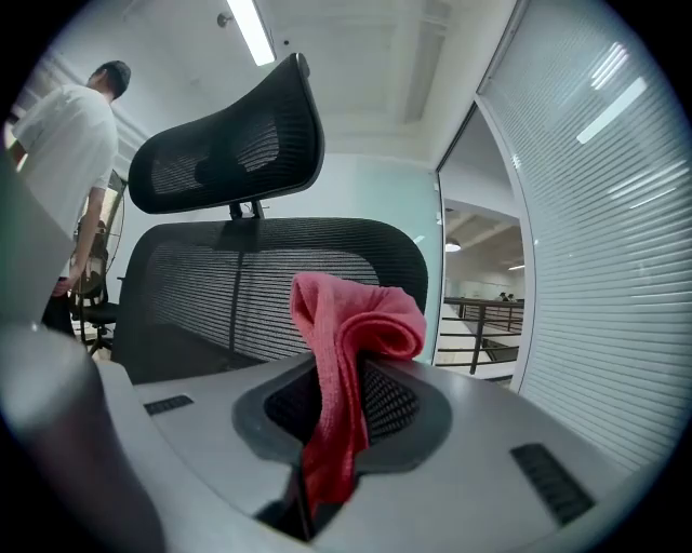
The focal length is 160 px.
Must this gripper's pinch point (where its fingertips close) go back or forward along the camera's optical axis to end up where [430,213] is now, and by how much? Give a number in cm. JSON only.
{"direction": "forward", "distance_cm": 132.2}

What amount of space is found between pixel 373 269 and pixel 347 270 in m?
0.03

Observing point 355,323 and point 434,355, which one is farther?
point 434,355

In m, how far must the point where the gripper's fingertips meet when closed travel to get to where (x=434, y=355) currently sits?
1.53

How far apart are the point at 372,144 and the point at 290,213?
1.36 metres

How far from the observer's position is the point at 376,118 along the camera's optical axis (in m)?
1.85

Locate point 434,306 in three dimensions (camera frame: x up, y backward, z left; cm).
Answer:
(-32.3, -130.5, -75.8)

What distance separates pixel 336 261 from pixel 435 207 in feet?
5.42

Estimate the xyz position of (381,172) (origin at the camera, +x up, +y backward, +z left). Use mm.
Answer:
(1026, -1559, -361)

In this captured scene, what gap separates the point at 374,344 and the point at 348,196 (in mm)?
1651

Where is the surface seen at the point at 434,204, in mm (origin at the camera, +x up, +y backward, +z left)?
(638, -1440, -860)

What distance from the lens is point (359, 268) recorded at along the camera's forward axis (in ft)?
0.53

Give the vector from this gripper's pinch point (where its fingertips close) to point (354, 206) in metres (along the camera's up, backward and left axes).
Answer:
(0.659, -1.416, -0.076)

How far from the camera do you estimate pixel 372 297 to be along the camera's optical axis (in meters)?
0.10

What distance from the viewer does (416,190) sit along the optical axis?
1.48 m

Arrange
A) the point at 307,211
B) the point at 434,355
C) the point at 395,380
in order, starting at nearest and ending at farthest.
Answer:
the point at 395,380
the point at 434,355
the point at 307,211

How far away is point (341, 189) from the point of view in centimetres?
157.1

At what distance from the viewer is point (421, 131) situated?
69.01 inches

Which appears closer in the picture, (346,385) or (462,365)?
(346,385)

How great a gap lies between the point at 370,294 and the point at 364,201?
157.7 centimetres

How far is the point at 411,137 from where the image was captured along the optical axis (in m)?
1.74

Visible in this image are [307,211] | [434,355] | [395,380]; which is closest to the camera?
[395,380]

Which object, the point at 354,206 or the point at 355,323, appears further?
the point at 354,206

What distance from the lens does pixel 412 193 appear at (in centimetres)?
148.0

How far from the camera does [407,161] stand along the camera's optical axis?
5.131 feet

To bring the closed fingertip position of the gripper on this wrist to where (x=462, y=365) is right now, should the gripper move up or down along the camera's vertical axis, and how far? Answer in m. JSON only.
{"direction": "down", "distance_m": 1.063}

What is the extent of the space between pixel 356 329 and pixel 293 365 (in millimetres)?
39
